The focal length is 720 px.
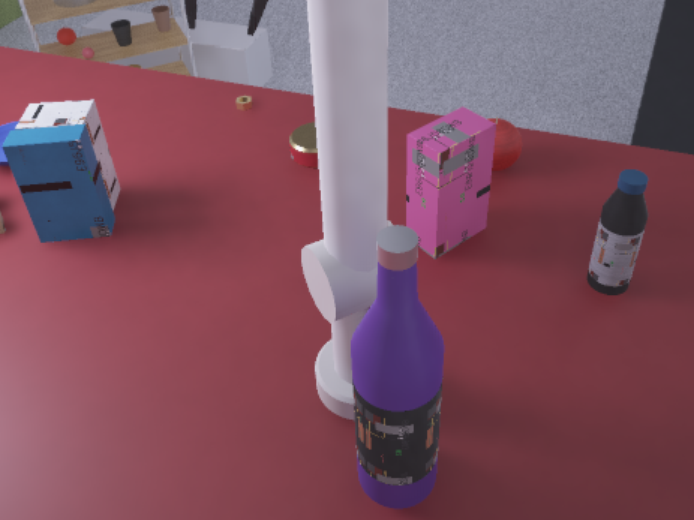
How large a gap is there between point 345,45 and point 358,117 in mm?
61

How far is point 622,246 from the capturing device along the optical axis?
821mm

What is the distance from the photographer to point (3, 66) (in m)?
1.387

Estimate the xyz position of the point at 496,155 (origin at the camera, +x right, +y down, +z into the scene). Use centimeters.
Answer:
(21.5, -15.1, 102.1)

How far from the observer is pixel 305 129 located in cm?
111.0

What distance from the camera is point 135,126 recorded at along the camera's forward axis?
1.203 metres

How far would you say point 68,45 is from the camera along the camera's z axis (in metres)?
2.670

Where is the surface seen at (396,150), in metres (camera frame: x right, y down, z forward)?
(0.078, -0.172, 1.118)

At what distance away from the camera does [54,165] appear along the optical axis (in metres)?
0.908

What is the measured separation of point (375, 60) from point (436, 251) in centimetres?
45.2

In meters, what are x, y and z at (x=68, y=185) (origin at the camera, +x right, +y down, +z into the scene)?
(-0.362, -0.098, 0.930)

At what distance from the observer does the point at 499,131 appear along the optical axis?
101.9 cm

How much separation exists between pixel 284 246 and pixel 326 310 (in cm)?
30.7

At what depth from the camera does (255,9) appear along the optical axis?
0.799 meters

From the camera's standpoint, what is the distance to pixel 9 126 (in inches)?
46.28
